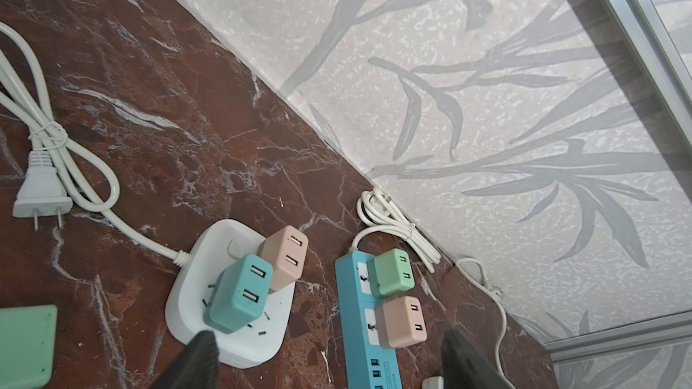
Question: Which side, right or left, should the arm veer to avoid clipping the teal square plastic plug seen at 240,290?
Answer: right

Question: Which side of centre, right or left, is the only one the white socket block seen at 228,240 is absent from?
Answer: right

